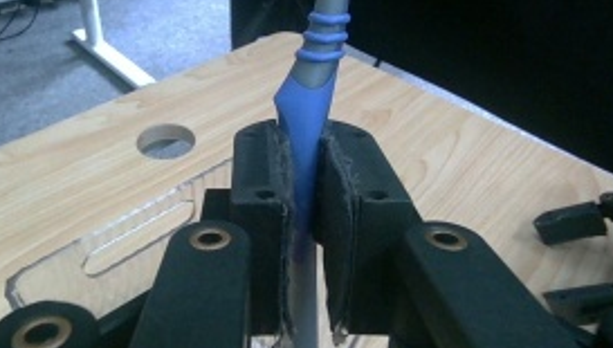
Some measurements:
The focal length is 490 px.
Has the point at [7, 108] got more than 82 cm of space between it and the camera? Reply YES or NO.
YES
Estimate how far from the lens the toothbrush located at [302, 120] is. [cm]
10.0
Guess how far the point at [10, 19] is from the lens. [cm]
176.4
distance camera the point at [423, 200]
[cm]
39.1
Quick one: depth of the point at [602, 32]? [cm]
107.4
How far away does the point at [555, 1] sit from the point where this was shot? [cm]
109.3
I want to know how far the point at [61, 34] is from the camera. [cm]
170.7
